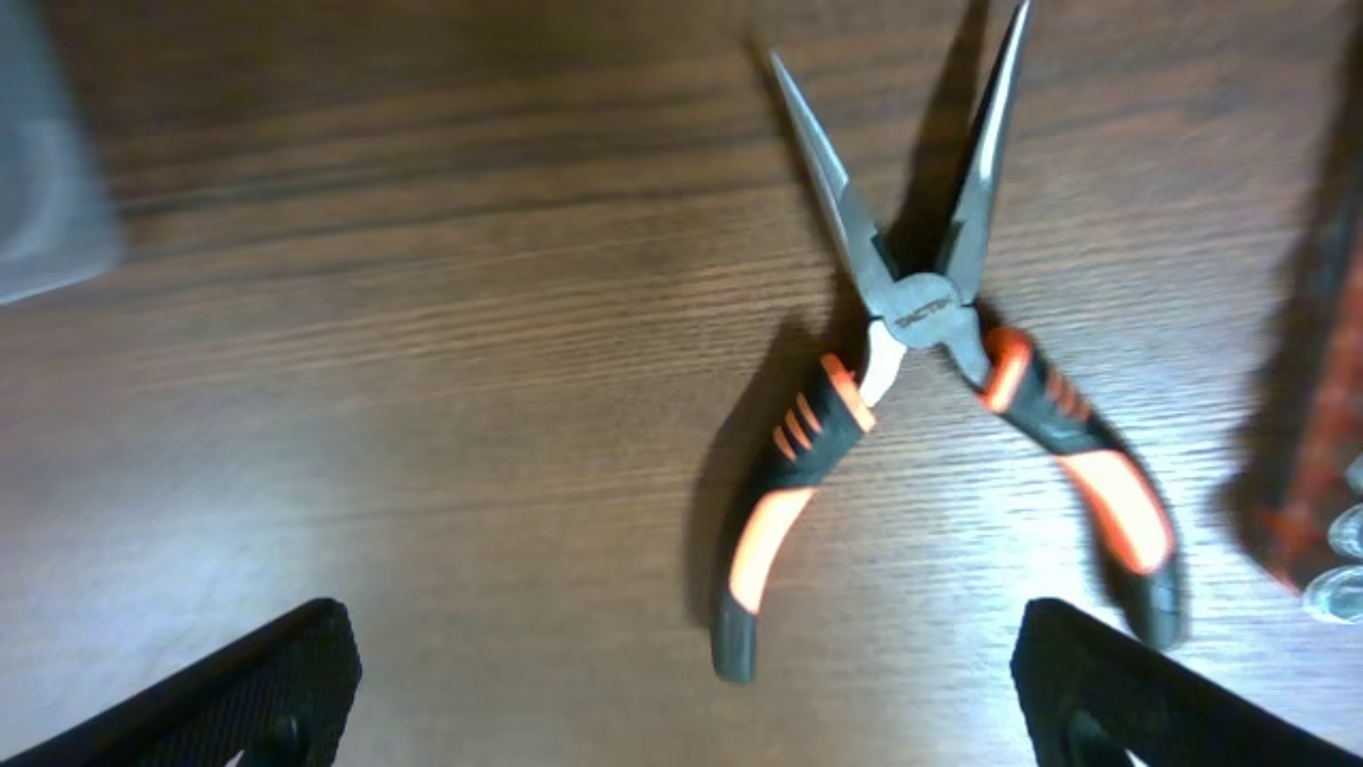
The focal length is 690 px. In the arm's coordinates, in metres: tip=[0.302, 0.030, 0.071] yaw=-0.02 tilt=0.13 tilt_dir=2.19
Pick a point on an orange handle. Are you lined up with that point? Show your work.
Orange handle: pixel (1029, 393)
Spot straight below the gripper: (702, 417)
Gap right in the picture: about 0.071 m
Gap up in the picture: about 0.015 m
Picture right, in the arm's axes = (cos(yaw), sin(yaw)) = (cos(-0.02), sin(-0.02)) = (1.000, -0.020)
Picture up, in the arm's axes = (-sin(yaw), cos(yaw)) = (0.020, 1.000)
Move = gap right * picture right + gap up * picture up = 0.071 * (1.000, -0.020) + 0.015 * (0.020, 1.000) = (0.071, 0.014) m
New position = tip + move = (0.302, 0.030) + (0.071, 0.014) = (0.373, 0.044) m
Length of the move = sqrt(0.071^2 + 0.014^2) = 0.072 m
Lined up (within 0.02 m)? 0.072 >= 0.02, so no
